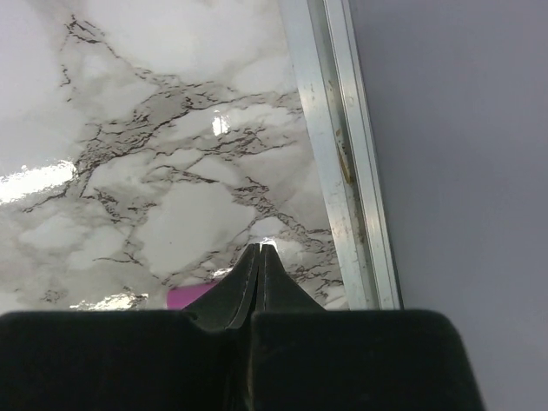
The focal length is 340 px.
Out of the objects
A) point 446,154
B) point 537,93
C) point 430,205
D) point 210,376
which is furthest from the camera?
point 430,205

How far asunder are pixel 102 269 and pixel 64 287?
0.060 ft

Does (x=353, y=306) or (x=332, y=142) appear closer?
(x=332, y=142)

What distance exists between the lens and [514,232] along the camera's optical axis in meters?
0.14

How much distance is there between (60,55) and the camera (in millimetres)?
139

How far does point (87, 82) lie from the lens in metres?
0.14

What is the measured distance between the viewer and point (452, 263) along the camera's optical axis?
183 mm

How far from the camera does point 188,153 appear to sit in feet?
0.53

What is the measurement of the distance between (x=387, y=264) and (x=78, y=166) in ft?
0.61

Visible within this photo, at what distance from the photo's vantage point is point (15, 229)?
0.486 feet

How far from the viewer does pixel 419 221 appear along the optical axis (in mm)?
200

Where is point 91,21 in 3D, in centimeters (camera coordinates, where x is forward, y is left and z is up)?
(13.9, 7.5, 7.6)

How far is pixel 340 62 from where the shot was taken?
7.38 inches

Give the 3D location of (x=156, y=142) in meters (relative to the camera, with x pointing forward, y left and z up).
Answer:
(0.155, 0.053, 0.029)

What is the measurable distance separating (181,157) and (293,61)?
7.8 cm

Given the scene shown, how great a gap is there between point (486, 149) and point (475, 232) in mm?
42

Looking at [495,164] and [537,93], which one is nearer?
[537,93]

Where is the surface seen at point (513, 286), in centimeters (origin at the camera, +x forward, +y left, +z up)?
(15.0, -10.7, -3.6)

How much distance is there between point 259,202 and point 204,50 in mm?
75

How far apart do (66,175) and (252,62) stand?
9.7 cm

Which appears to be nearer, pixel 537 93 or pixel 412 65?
pixel 537 93

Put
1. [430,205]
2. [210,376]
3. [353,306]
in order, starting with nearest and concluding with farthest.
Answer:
1. [210,376]
2. [430,205]
3. [353,306]

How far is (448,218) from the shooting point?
0.18 m
